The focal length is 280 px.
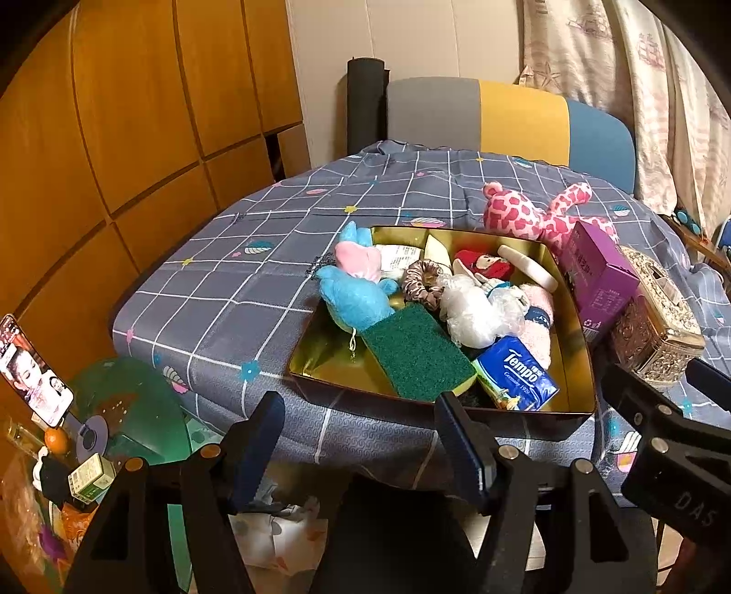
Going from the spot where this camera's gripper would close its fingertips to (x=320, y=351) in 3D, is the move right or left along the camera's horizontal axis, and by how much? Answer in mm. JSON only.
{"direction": "left", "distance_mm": 41}

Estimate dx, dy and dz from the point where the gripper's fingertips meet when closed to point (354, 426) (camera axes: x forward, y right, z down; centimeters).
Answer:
(11.8, -0.4, 6.5)

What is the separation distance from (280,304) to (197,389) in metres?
0.165

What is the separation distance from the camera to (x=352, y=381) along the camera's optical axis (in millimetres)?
278

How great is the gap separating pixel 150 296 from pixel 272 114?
99.8cm

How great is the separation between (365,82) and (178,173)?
857 millimetres

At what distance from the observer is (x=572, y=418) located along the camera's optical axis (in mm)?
165

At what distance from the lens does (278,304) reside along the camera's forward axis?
37.8cm

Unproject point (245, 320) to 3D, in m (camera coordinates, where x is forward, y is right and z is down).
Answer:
(0.361, -0.155, 0.002)

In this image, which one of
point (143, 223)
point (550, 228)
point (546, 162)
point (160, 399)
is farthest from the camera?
point (546, 162)

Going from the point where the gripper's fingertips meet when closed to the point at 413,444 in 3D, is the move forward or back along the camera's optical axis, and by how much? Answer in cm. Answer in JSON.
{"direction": "forward", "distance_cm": 9.5}

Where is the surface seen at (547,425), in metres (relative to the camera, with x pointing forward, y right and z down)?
(0.180, 0.153, 0.086)

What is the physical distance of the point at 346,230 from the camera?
1.107 ft

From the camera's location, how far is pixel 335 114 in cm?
115.1

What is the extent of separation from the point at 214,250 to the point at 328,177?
42.5 cm

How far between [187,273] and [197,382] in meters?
0.273

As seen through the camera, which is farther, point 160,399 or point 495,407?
point 160,399

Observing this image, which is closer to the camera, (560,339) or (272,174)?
(560,339)

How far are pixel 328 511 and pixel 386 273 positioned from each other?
37.3 centimetres

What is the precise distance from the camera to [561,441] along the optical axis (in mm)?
196

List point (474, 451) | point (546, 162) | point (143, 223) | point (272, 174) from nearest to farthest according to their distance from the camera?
point (474, 451) → point (143, 223) → point (546, 162) → point (272, 174)

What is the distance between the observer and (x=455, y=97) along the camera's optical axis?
783mm

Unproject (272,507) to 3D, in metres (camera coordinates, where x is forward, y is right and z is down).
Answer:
(0.376, -0.145, 0.313)

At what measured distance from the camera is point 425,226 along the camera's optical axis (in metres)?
0.492

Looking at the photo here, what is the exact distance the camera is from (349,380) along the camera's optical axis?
0.279m

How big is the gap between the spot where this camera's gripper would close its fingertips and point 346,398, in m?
0.105

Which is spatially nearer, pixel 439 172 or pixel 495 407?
pixel 495 407
